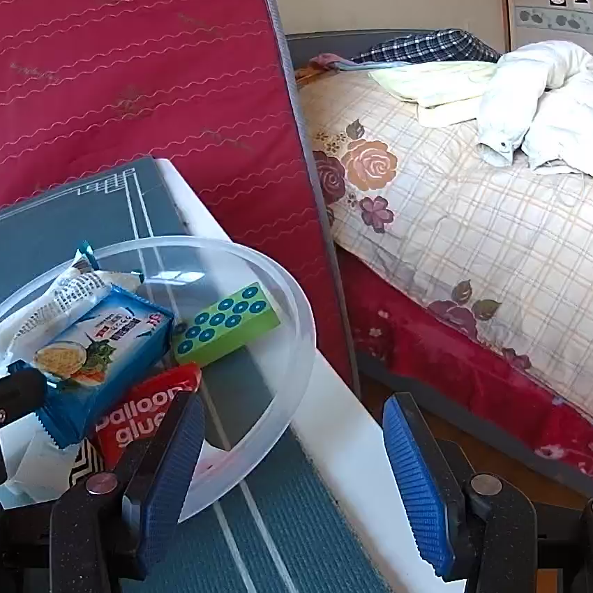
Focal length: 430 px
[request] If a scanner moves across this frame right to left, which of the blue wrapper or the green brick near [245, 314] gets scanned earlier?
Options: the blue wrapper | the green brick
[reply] the green brick
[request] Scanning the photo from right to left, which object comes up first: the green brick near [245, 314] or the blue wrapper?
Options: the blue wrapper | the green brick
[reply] the green brick
